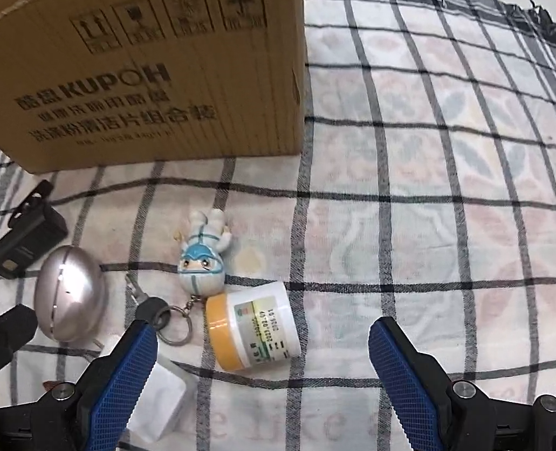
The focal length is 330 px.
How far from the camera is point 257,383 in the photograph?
0.170 m

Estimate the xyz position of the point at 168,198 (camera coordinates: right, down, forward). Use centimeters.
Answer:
(-7.3, -1.8, 21.5)

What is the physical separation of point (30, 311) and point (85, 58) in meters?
0.120

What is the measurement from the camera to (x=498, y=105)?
0.757ft

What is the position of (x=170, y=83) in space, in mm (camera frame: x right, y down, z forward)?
(-52, -70, 147)

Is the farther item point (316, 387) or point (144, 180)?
point (144, 180)

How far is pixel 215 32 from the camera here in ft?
0.387

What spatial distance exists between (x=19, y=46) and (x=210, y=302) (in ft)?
0.527

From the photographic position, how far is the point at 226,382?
0.561 feet

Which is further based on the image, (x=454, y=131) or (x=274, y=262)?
(x=454, y=131)

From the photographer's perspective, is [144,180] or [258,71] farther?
[144,180]

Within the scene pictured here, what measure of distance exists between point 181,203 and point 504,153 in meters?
0.246

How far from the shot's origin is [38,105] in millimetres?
148

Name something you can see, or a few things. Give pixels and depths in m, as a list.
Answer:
- white card [157, 402]: 0.148 m
- open cardboard box [149, 79]: 0.143 m
- cloth [499, 187]: 0.204 m
- silver egg-shaped case [70, 295]: 0.167 m
- yellow lid [224, 333]: 0.144 m
- key [151, 312]: 0.184 m

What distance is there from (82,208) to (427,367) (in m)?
0.238

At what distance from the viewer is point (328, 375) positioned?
170 mm

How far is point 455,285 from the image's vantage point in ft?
0.598

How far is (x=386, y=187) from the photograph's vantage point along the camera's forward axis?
0.208 meters
